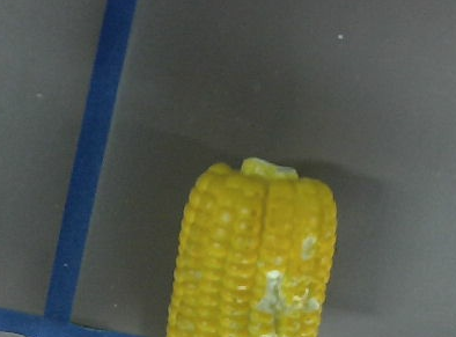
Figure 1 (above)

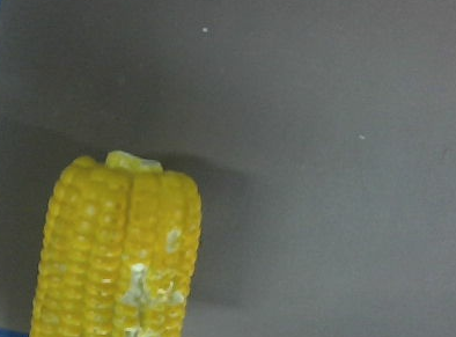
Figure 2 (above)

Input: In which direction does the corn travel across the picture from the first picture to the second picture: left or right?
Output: Left.
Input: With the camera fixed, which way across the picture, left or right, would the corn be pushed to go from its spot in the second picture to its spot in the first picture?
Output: Right.
